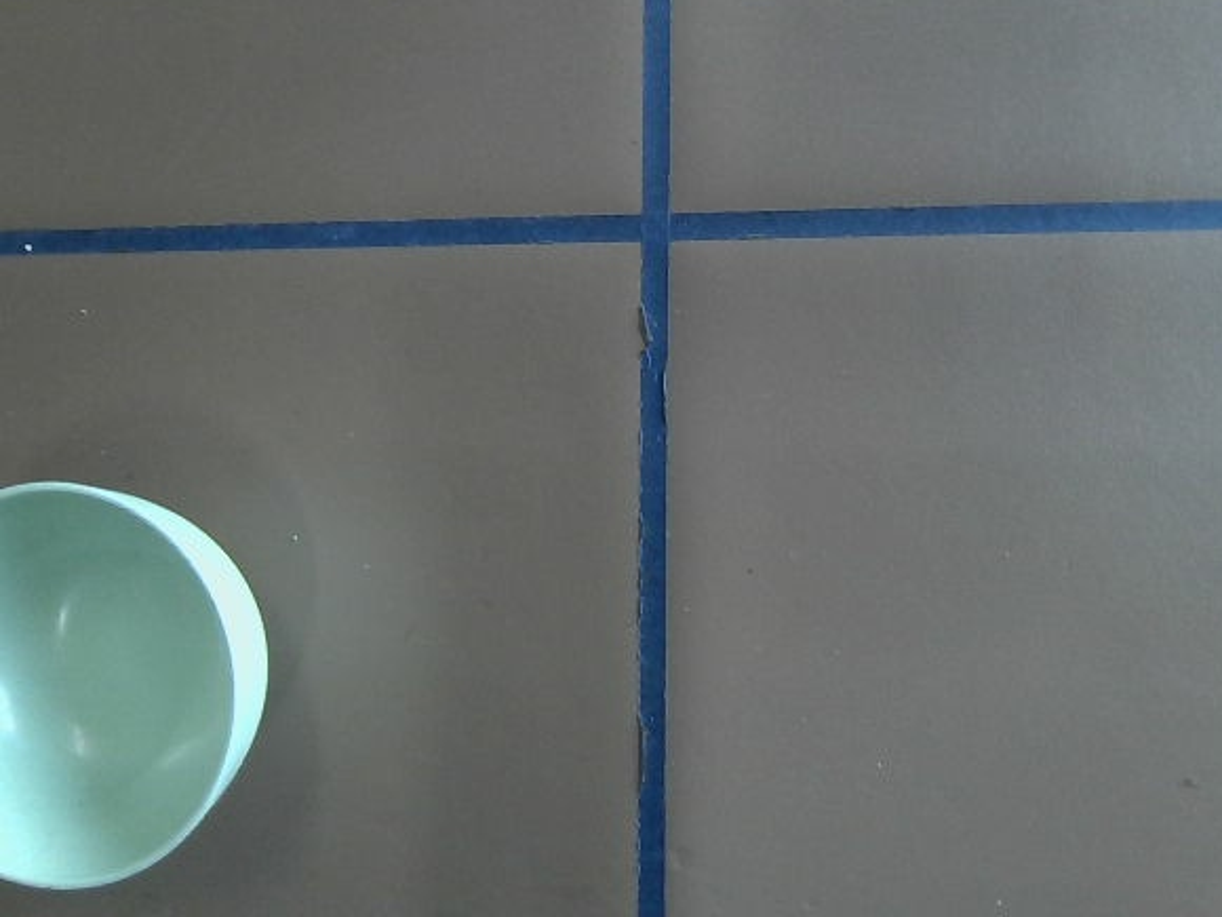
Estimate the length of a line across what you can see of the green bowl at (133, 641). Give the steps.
Real size ≈ 12.3 cm
Edge pixels: (133, 498), (133, 873)
Apparent size = 873 - 498 = 375 px
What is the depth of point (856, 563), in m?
0.35
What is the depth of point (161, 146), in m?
0.38
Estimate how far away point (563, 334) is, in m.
0.36
